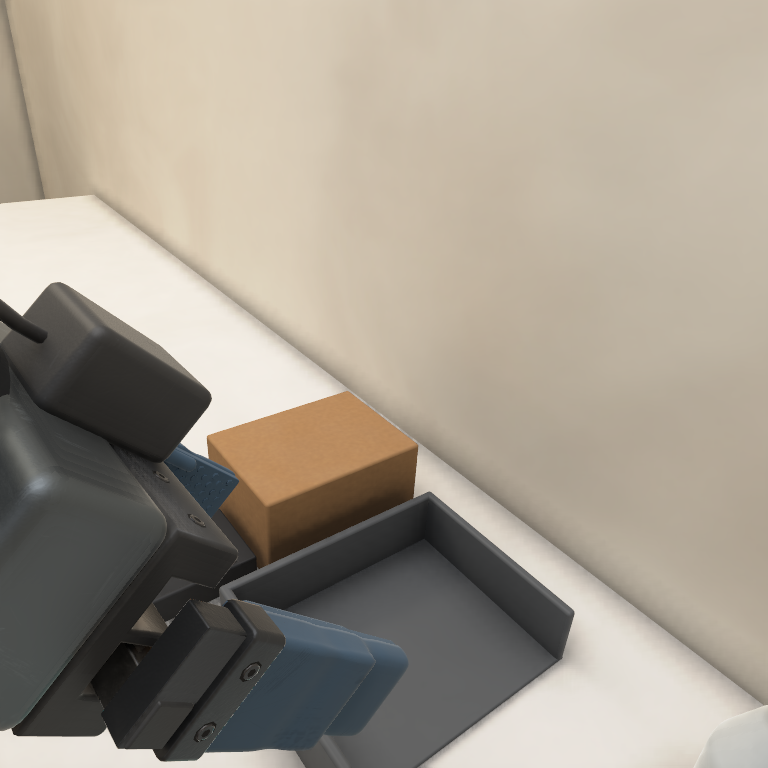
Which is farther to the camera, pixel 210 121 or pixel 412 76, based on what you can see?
pixel 210 121

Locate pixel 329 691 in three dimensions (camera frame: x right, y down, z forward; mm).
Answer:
(-14, 78, 162)

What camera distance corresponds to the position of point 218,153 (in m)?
1.00

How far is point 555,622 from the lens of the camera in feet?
1.62

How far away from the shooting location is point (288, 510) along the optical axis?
0.53 m

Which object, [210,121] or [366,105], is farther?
[210,121]

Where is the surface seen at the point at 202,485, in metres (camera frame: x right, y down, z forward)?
(-0.071, 0.040, 0.252)

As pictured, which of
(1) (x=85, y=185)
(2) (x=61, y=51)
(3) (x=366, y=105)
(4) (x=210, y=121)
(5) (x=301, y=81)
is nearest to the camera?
(3) (x=366, y=105)

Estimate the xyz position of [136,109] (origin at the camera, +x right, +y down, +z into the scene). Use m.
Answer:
(-0.479, -0.531, 1.244)

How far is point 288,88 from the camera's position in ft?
2.60

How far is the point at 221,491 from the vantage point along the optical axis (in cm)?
25.9

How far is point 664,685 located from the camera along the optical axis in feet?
1.62

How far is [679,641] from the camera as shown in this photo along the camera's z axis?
1.743 feet

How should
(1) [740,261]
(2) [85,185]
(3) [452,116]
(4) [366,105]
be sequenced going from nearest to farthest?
(1) [740,261] → (3) [452,116] → (4) [366,105] → (2) [85,185]

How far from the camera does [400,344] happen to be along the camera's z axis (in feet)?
2.43

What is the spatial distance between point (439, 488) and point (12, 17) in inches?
80.36

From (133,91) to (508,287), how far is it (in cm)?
99.8

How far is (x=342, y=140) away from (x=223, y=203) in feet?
1.22

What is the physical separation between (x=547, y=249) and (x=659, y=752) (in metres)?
0.38

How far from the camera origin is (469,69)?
55.3 cm

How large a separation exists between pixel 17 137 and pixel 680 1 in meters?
2.23

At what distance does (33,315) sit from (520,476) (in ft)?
1.79
